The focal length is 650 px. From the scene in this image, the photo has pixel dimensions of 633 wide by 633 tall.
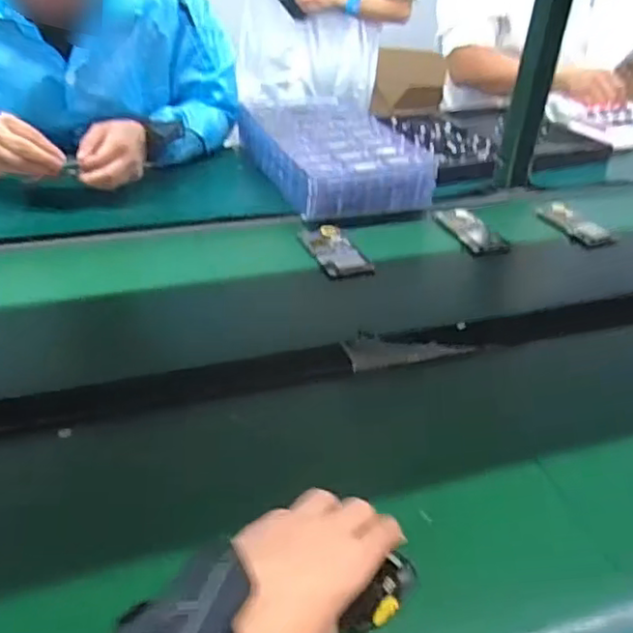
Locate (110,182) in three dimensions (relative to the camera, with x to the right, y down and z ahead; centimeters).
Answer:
(-29.8, -19.5, 93.8)

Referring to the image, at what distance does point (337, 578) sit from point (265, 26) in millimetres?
1430

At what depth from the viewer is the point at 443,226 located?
3.203ft

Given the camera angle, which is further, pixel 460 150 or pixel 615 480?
pixel 460 150

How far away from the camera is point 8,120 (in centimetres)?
88.3

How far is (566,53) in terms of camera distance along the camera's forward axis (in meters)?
1.533

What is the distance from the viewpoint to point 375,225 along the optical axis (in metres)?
1.000

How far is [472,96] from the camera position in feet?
5.331

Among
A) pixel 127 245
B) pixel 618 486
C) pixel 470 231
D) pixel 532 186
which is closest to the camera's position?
pixel 618 486

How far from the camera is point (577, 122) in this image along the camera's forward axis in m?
1.424

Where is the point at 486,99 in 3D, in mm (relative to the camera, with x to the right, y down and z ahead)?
(423, -541, 1610)

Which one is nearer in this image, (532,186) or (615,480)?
(615,480)

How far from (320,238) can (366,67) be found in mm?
868

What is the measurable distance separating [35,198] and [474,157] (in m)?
0.749

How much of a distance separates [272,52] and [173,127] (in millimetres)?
609

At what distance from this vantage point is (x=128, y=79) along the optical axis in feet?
3.519

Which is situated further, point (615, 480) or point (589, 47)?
point (589, 47)

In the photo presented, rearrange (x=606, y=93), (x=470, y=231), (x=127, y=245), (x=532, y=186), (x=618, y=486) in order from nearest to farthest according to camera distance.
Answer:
(x=618, y=486) → (x=127, y=245) → (x=470, y=231) → (x=532, y=186) → (x=606, y=93)

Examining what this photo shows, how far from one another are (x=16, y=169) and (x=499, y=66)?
3.728ft

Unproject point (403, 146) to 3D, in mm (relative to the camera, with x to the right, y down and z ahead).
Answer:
(137, -268, 1020)

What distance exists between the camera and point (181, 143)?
104.7 centimetres

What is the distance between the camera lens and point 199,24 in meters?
1.092

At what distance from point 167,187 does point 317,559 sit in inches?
34.93
